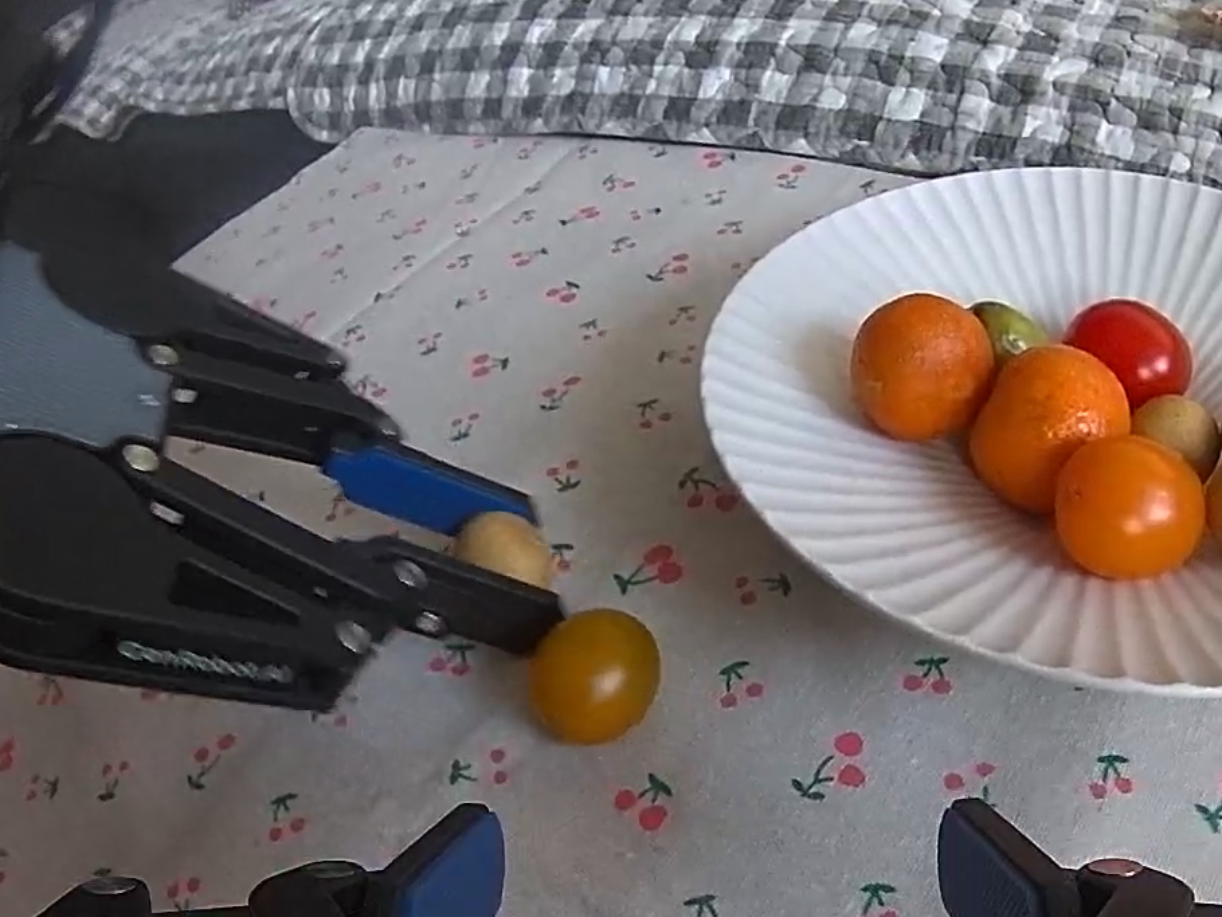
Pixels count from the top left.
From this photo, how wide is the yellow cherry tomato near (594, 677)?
around 2.9cm
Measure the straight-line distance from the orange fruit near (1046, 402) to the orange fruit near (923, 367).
around 3.1cm
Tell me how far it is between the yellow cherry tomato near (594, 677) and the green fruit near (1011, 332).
around 14.3cm
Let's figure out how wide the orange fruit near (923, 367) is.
around 3.6cm
